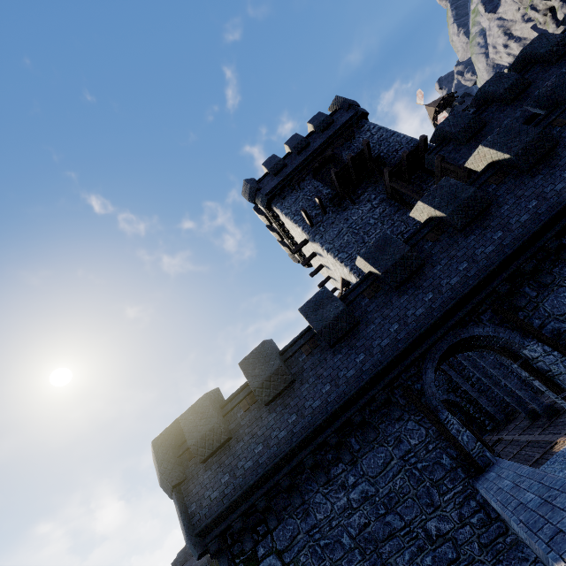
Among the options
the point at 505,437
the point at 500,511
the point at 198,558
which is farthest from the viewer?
the point at 505,437

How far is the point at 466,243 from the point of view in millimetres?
9516

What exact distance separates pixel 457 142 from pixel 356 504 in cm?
1667

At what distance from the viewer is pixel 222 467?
960 cm

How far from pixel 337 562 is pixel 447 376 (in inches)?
796

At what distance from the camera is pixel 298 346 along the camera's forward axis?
10.3m

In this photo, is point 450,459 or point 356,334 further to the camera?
point 356,334

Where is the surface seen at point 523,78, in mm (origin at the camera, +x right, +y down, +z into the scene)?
(12130, -10343, 14297)

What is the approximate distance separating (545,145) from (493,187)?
1.94 metres

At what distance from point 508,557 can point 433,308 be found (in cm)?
607

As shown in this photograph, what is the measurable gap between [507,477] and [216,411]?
8316 mm

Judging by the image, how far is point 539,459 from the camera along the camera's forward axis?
9062mm

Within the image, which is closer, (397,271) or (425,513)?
(425,513)

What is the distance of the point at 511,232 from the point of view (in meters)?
9.09

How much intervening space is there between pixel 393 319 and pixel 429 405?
269cm

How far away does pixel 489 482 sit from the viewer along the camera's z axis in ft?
20.0

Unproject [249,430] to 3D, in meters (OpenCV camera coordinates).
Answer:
(-1.15, 5.09, 9.77)

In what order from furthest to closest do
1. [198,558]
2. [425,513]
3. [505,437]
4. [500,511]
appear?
[505,437] → [198,558] → [425,513] → [500,511]

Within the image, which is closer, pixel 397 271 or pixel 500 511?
pixel 500 511

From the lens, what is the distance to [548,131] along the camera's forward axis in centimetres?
1005

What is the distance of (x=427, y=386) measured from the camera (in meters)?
8.52

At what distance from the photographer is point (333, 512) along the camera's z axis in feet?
26.9

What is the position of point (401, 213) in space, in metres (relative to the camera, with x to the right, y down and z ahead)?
(7.05, -4.15, 16.91)
